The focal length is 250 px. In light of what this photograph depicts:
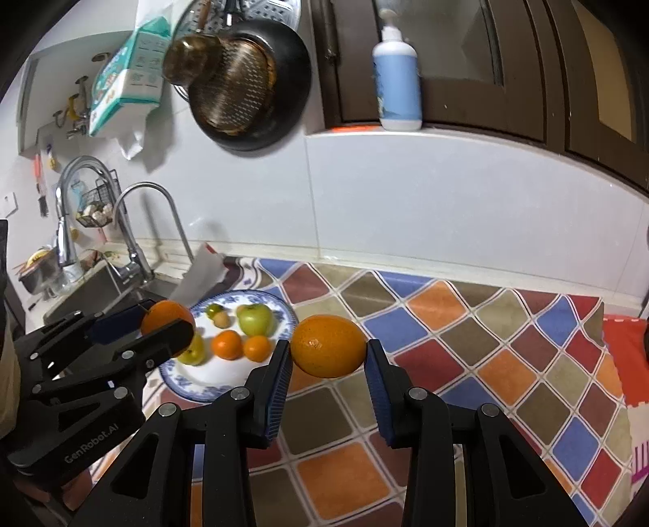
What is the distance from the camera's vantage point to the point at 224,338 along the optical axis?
299 millimetres

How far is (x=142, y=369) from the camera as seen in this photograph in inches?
3.72

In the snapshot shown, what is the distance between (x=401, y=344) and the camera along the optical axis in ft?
1.021

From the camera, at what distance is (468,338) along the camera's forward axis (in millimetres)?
300

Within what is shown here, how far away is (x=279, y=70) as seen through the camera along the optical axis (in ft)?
0.762

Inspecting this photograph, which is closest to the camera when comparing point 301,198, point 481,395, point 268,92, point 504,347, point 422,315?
point 481,395

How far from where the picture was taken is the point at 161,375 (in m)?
0.271

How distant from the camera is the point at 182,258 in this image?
56.9cm

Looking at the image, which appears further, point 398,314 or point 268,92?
point 398,314

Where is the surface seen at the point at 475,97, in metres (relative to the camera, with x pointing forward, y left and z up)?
(0.250, -0.219, 0.270)

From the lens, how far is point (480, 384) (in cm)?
24.0

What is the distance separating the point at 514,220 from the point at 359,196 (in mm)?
233

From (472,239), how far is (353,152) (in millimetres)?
210

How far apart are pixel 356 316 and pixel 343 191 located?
185 millimetres

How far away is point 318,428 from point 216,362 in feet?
0.550

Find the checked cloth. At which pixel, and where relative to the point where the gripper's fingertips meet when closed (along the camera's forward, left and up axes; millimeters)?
[466, 345], offset (163, -185, -53)

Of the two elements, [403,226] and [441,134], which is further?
[403,226]

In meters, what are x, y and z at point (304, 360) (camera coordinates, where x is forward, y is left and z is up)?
(0.112, 0.011, -0.038)
